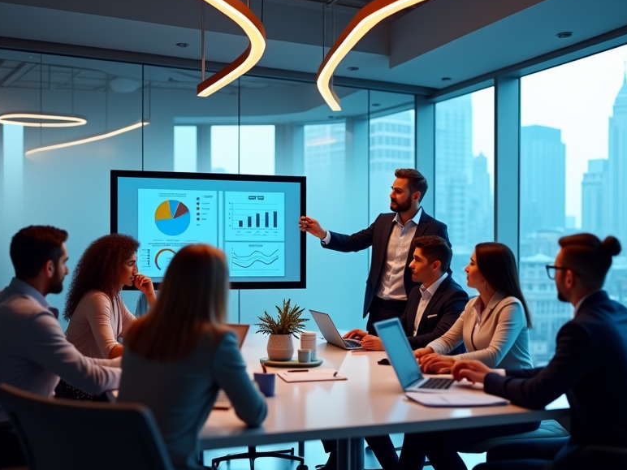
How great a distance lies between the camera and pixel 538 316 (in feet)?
19.8

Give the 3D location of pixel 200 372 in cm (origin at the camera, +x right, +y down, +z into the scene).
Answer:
(-31, 37, 198)

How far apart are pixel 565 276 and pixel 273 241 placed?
3788mm

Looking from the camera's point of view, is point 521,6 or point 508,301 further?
point 521,6

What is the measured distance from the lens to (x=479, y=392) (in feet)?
8.78

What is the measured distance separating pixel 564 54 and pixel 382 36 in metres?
1.50

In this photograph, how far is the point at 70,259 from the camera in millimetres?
5940

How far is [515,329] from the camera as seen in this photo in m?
3.09

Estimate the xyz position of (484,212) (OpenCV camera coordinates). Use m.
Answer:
(1.55, -0.20, 6.67)

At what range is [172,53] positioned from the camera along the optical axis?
20.1 feet

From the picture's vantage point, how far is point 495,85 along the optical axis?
6.43m

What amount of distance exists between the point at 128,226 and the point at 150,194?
1.00 feet

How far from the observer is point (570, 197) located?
578 centimetres

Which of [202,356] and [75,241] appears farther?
[75,241]

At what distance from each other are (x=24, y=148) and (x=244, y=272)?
198 centimetres

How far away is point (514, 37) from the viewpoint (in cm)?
547

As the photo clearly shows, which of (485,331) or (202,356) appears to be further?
(485,331)

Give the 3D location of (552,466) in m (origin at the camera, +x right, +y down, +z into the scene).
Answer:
(0.77, 0.75, 2.34)

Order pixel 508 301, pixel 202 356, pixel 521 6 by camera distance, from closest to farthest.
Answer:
1. pixel 202 356
2. pixel 508 301
3. pixel 521 6

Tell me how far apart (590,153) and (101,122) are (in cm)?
387

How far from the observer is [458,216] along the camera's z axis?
702 centimetres

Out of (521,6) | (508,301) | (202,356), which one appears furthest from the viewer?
(521,6)

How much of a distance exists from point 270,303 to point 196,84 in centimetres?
203
